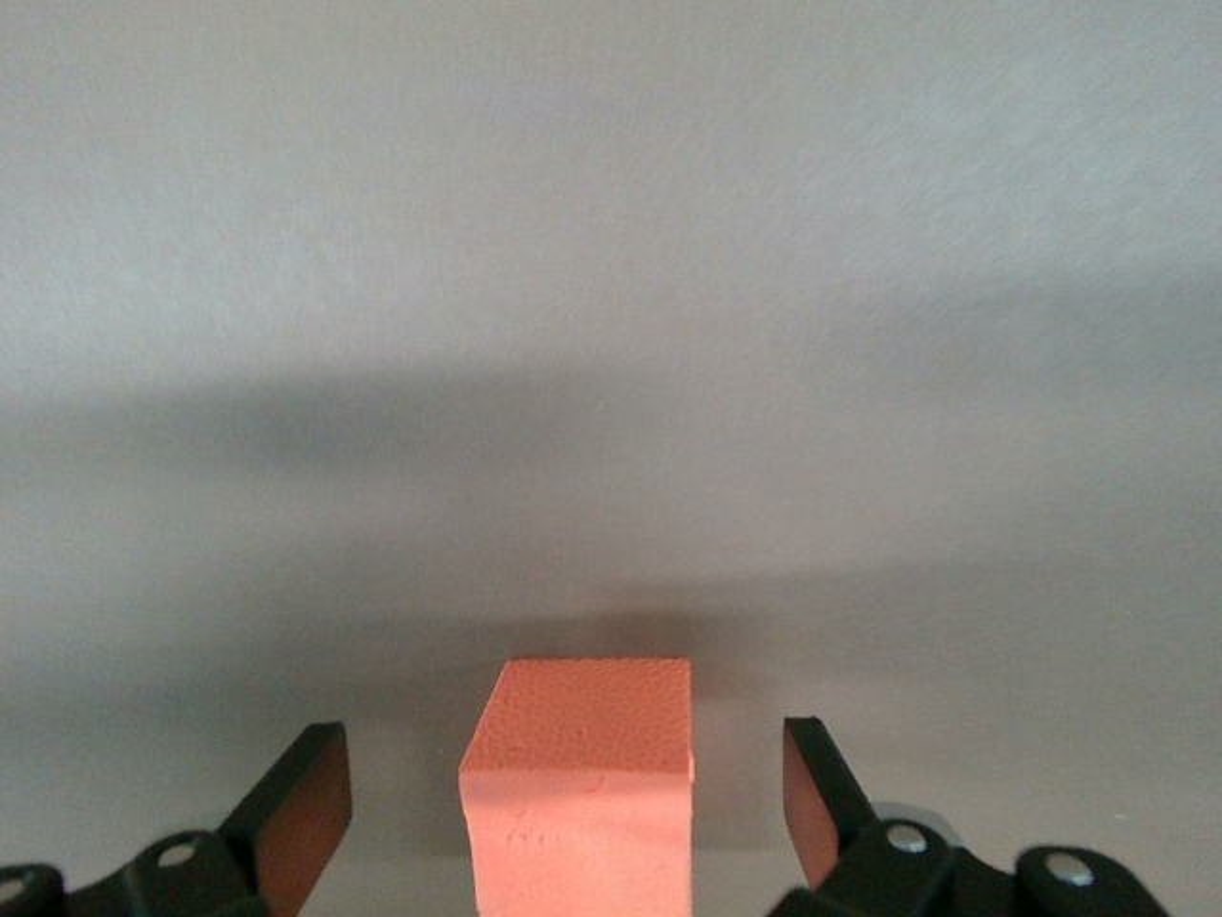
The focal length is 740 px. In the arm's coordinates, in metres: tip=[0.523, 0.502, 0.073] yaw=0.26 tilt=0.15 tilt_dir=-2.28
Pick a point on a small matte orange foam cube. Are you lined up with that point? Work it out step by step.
Small matte orange foam cube: pixel (575, 774)
Where the gripper would land: (608, 600)
Offset right in the picture ≈ 0.001 m
Offset up in the picture ≈ -0.015 m
Picture right, in the arm's axes = (cos(yaw), sin(yaw)) = (cos(0.26), sin(0.26)) = (0.966, 0.257)
Picture up, in the arm's axes = (-sin(yaw), cos(yaw)) = (-0.257, 0.966)
Move = offset right · picture right + offset up · picture up = 0.001 · (0.966, 0.257) + (-0.015) · (-0.257, 0.966) = (0.005, -0.014) m
Goal = tip + move = (0.523, 0.502) + (0.005, -0.014) = (0.528, 0.488) m
Distance to move = √(0.005² + (-0.014)²) = 0.015 m
Lined up (within 0.02 m)? 0.015 < 0.02, so yes
